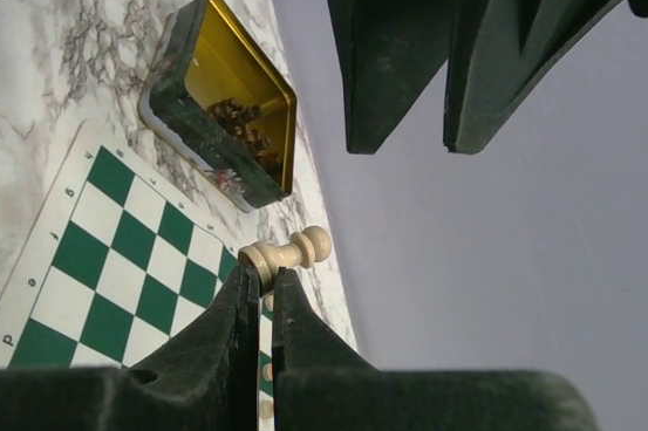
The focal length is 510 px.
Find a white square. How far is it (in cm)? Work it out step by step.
Position in the image: (61, 309)
Endpoints: (40, 291), (86, 314)
Size in the image = √((86 − 40)² + (314 − 291)²) = 51 px
Real size ≈ 3.3 cm
Distance from the camera = focal length × real size ÷ size in the image = 510 × 3.3 ÷ 51 = 33.0 cm
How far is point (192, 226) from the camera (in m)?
0.460
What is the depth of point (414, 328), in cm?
66.1
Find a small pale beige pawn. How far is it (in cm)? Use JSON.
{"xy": [267, 257], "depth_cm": 14.6}
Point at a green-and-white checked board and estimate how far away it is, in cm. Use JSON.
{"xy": [127, 261], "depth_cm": 37.9}
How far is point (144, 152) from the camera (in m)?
0.437
